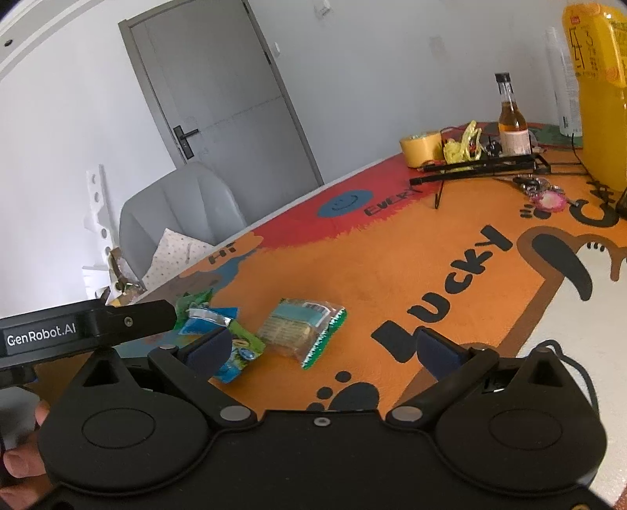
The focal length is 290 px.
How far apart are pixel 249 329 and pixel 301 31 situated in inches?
61.09

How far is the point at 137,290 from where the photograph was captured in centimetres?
146.1

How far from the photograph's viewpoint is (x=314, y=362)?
0.709 ft

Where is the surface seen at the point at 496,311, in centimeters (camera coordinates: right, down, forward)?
(12.9, 3.9, 18.7)

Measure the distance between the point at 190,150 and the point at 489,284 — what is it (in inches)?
73.89

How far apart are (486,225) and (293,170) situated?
186.0cm

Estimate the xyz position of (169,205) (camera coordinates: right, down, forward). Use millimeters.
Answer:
(-578, -202, 993)

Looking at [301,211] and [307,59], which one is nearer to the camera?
[301,211]

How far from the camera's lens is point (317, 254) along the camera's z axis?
358mm

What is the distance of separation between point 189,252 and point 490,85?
110.3 cm

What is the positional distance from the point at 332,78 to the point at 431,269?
133.8 centimetres

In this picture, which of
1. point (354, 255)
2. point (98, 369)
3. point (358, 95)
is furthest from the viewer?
point (358, 95)

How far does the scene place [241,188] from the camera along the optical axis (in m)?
1.883

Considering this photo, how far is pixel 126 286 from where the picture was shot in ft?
4.756

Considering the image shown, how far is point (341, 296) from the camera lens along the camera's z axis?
274 millimetres

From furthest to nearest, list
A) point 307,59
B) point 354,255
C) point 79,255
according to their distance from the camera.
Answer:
point 79,255, point 307,59, point 354,255

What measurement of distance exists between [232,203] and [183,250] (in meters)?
0.242

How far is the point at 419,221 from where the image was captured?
33.5 cm

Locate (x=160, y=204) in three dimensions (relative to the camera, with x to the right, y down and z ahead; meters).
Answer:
(-0.612, -0.206, 0.978)

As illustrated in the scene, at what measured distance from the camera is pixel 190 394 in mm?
61

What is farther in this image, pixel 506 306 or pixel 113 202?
pixel 113 202

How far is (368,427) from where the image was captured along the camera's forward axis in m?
0.053

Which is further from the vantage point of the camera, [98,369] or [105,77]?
[105,77]
